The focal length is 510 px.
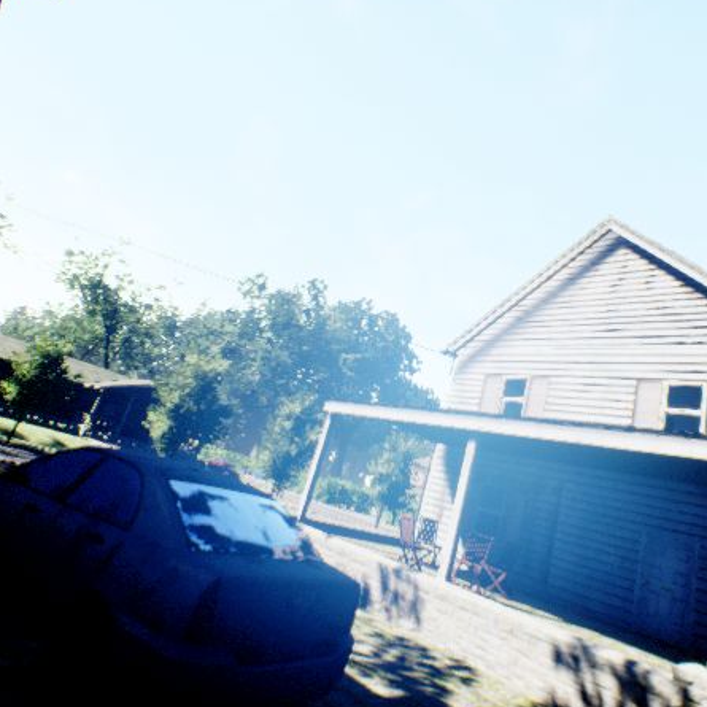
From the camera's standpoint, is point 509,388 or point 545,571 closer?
point 545,571

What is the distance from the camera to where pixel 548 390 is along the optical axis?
594 inches

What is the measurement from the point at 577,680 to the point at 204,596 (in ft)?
17.1

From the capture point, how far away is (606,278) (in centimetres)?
1500

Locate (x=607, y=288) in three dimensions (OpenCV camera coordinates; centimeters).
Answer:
(786, -202, 1484)

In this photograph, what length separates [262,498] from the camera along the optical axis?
4930 millimetres

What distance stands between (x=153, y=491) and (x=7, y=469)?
2.07m

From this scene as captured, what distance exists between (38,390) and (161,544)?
32.4 m

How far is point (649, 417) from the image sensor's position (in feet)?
41.3

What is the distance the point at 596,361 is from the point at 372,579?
9.33m

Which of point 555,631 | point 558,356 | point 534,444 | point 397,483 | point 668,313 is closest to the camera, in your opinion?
point 555,631

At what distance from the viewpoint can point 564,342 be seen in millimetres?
15275

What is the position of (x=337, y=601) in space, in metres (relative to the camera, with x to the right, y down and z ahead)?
(-0.10, 1.96, 4.15)

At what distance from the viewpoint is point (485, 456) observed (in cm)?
1591

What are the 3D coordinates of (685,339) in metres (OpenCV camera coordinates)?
(8.83, -0.38, 12.62)

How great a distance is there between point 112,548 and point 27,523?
1.27m

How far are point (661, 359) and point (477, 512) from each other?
22.8 feet

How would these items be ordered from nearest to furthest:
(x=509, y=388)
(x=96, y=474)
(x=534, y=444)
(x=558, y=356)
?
1. (x=96, y=474)
2. (x=534, y=444)
3. (x=558, y=356)
4. (x=509, y=388)

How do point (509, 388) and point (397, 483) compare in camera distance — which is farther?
point (397, 483)

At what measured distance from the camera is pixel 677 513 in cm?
1139

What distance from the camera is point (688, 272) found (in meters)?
12.8

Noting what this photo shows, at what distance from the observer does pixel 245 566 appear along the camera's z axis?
365 cm

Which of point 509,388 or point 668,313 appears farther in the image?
point 509,388
